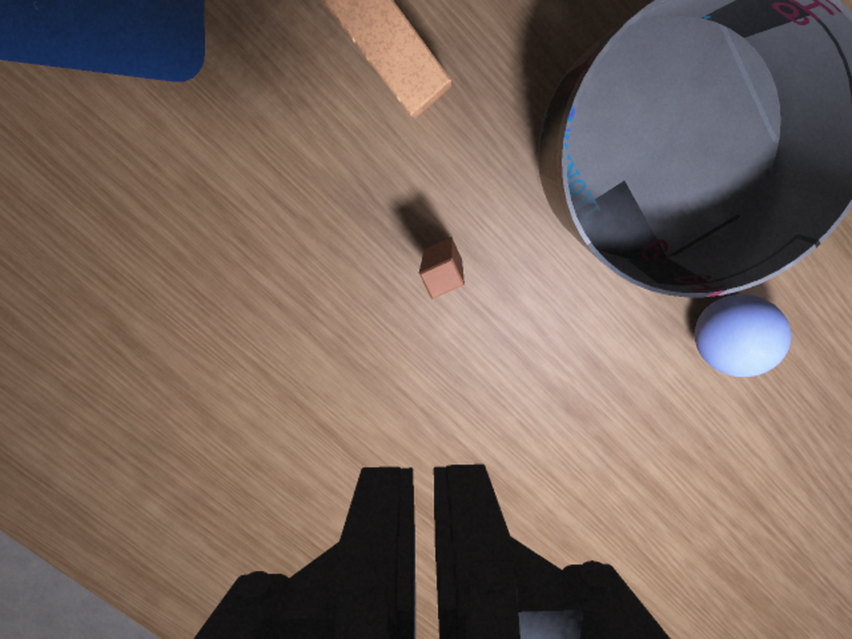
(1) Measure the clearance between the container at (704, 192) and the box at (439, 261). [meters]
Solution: 0.05
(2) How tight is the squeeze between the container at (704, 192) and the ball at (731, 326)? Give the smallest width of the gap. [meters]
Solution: 0.02
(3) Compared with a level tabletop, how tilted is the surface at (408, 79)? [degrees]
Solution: 0
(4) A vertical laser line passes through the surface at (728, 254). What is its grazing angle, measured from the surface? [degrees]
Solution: 1
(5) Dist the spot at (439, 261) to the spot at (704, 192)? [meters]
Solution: 0.13
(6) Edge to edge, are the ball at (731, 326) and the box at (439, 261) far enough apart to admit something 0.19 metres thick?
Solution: No.
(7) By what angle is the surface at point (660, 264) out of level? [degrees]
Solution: 87
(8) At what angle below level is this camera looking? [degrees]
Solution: 70
